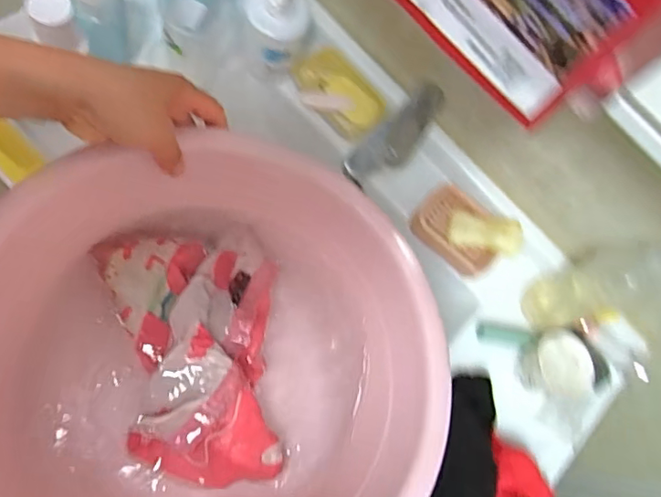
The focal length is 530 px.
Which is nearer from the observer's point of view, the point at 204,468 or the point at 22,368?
the point at 22,368

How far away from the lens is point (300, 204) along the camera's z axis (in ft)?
1.610

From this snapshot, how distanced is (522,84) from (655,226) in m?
0.303

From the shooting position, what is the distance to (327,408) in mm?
534

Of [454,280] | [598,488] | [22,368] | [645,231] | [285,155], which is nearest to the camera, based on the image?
[22,368]

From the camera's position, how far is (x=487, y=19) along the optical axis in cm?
41.4

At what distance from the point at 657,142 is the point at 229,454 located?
439mm

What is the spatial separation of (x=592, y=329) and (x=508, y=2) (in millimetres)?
473

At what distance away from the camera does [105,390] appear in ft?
1.540

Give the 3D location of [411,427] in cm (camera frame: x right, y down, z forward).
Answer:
(6.7, 14.9, 44.1)

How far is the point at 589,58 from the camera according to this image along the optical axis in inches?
14.44

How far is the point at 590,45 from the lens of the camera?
360 mm

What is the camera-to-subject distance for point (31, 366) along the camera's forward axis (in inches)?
15.91

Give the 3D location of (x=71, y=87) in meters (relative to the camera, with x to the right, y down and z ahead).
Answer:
(-0.169, -0.105, 0.347)

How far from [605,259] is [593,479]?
55.6 centimetres

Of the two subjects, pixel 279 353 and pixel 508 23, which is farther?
pixel 279 353

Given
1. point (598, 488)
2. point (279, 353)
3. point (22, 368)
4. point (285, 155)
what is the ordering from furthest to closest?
1. point (598, 488)
2. point (279, 353)
3. point (285, 155)
4. point (22, 368)

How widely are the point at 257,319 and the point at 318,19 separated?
449 mm

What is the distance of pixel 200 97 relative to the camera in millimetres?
430

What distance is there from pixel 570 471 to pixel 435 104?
0.800 metres

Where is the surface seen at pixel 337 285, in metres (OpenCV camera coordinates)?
(0.007, 0.038, 0.541)

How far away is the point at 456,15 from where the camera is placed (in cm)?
43.4

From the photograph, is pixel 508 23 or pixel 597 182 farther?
pixel 597 182
